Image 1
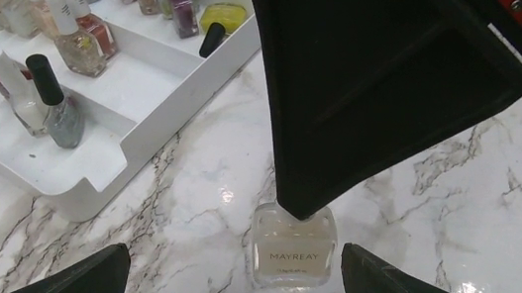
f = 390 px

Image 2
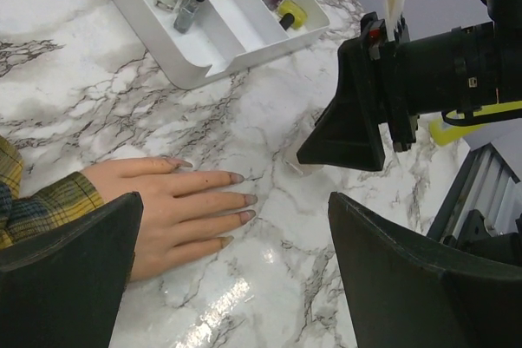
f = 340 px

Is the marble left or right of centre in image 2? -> Left
